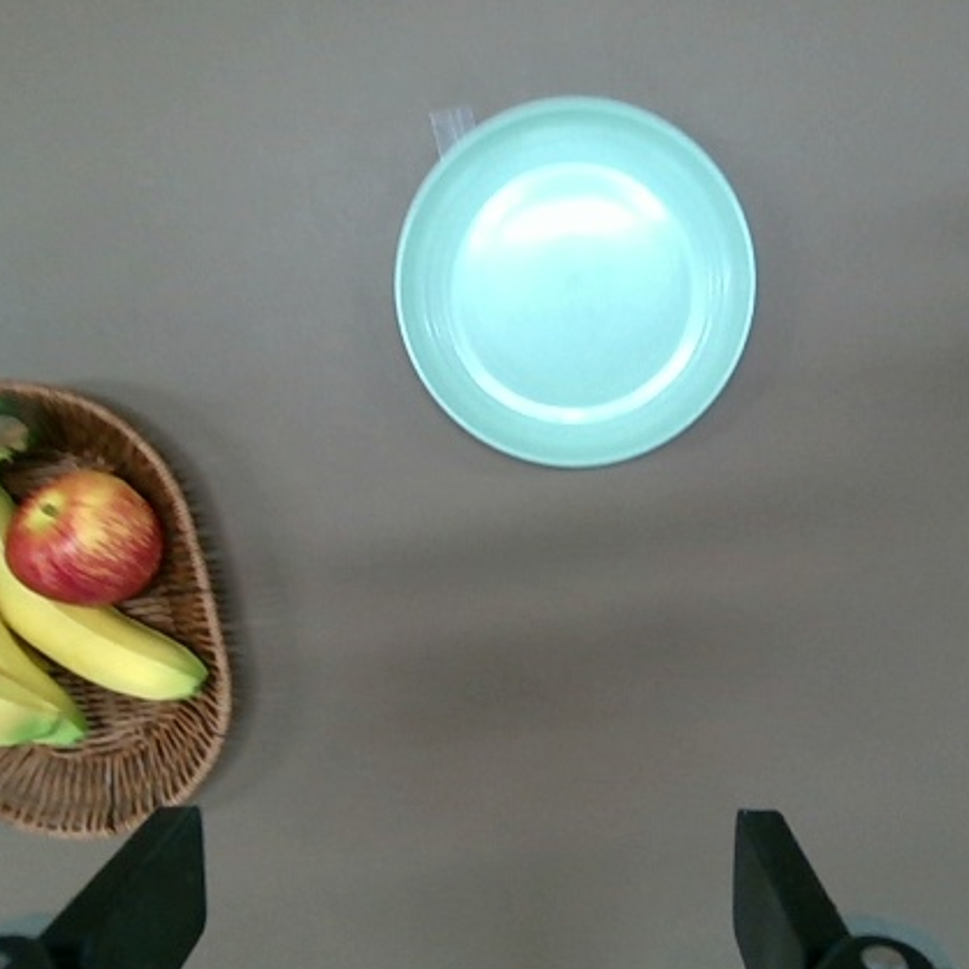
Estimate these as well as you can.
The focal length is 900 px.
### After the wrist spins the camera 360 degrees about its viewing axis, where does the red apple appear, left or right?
left

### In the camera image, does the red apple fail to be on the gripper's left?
no

